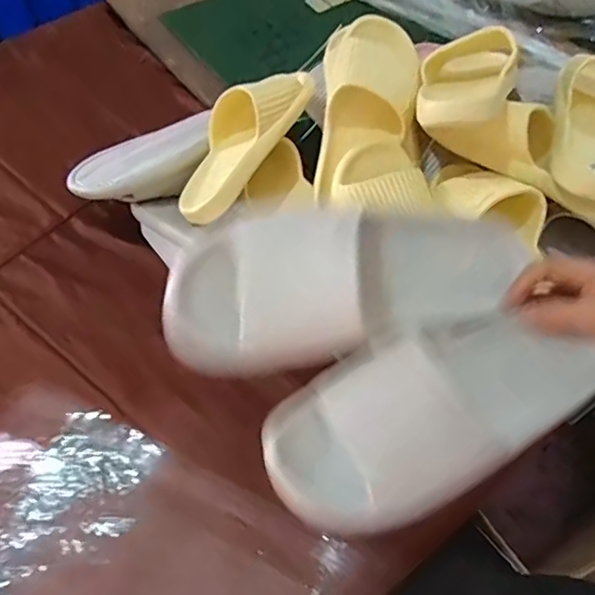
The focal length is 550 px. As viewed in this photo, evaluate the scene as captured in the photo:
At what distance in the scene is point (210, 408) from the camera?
61.0 cm

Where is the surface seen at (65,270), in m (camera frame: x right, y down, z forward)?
(-0.300, -0.028, 0.735)

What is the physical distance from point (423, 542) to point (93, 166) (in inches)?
23.32

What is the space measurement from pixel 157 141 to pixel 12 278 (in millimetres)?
255

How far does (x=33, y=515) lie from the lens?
0.373 metres

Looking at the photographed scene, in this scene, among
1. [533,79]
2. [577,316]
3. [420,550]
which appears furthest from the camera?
[533,79]

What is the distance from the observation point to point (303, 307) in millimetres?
389

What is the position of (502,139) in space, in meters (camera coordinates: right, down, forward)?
(0.222, -0.164, 0.621)

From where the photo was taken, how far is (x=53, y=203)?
0.789m

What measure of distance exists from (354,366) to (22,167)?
2.164ft

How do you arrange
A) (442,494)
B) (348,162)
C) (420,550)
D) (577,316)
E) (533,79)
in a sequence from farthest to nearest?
(533,79)
(348,162)
(420,550)
(577,316)
(442,494)

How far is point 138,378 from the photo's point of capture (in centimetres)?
64.2

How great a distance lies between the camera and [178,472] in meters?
0.399

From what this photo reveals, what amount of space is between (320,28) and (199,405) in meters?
0.693

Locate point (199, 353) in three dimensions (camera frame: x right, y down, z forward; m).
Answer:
(-0.073, 0.045, 0.410)

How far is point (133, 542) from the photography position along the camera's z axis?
36.6 centimetres

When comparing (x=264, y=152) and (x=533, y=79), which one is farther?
(x=533, y=79)

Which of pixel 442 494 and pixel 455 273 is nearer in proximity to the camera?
pixel 442 494

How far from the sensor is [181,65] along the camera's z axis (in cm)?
94.7

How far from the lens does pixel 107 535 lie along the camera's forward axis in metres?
0.368

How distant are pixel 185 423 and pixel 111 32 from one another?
70.7 cm

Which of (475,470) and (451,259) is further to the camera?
(451,259)

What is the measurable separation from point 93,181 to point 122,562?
0.483 meters
